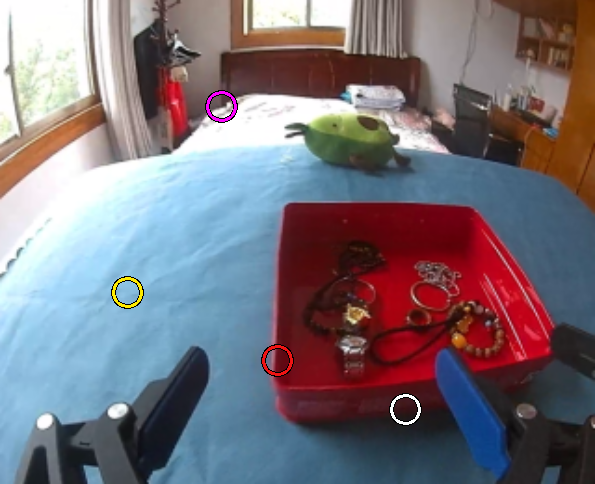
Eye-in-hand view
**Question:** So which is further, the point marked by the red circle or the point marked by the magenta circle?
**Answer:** the point marked by the magenta circle

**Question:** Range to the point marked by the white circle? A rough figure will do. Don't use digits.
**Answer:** nineteen centimetres

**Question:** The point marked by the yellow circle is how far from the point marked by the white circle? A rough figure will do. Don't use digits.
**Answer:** thirty-four centimetres

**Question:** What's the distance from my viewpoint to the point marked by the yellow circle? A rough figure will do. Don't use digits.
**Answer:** thirty-three centimetres

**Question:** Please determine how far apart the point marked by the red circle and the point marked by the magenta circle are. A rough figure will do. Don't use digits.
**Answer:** two hundred eighty-three centimetres

